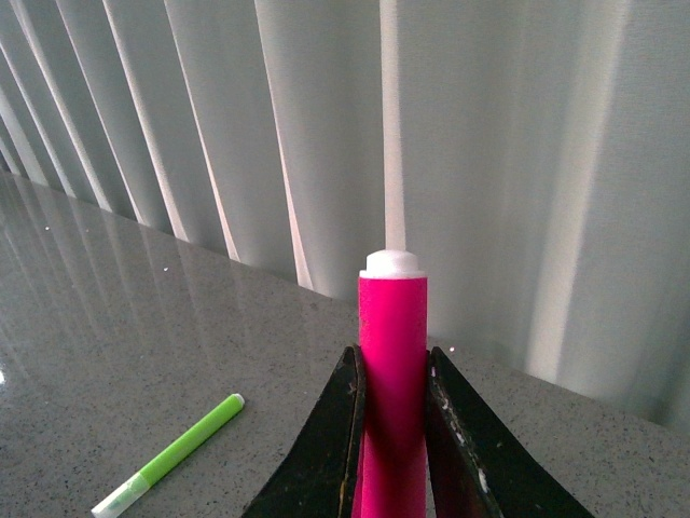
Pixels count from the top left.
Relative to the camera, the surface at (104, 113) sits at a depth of 67.3 cm.
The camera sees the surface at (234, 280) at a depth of 61.3 cm.
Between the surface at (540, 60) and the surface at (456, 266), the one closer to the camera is the surface at (540, 60).
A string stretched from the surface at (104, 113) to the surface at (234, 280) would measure 34.8 cm.
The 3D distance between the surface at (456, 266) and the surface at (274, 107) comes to 24.7 cm.
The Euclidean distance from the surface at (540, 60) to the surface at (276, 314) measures 37.8 cm.
